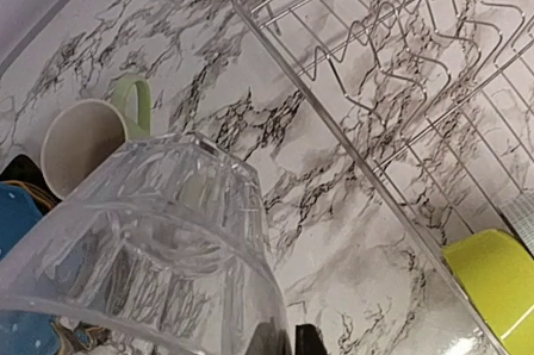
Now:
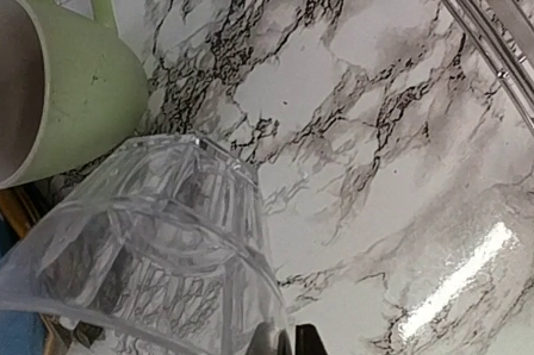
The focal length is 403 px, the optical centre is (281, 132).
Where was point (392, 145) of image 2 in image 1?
[309, 219]
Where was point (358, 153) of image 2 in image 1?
[288, 222]
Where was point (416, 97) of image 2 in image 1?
[325, 190]
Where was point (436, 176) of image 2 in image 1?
[337, 239]
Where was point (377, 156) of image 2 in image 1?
[299, 225]
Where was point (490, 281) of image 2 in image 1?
[380, 312]
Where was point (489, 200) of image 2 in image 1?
[374, 255]
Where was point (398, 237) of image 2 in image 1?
[313, 277]
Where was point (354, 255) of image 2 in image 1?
[284, 288]
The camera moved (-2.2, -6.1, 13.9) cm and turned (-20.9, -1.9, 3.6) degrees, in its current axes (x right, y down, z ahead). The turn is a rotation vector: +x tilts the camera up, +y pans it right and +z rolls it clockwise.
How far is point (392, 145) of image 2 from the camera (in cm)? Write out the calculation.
Same point in image 1: (309, 219)
Lens distortion: small
Corrected for the turn = (309, 219) rotated by (20.9, 1.9, -3.6) degrees = (323, 68)
Shift in y = 68 − 145 = -77 px
Pixels from centre = 68 − 132 = -64 px
Depth = (focal length × move down − pixels from centre × move ahead) ÷ shift = (403 × (-6.1) − (-64) × 13.9) ÷ (-77) = (-2458.3 − (-889.6)) ÷ (-77) = -1568.7 ÷ (-77) = 20.4 cm
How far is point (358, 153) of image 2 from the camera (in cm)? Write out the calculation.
Same point in image 1: (288, 222)
Lens distortion: small
Corrected for the turn = (288, 222) rotated by (20.9, 1.9, -3.6) degrees = (302, 72)
Shift in y = 72 − 153 = -81 px
Pixels from centre = 72 − 132 = -60 px
Depth = (focal length × move down − pixels from centre × move ahead) ÷ shift = (403 × (-6.1) − (-60) × 13.9) ÷ (-81) = (-2458.3 − (-834)) ÷ (-81) = -1624.3 ÷ (-81) = 20.1 cm
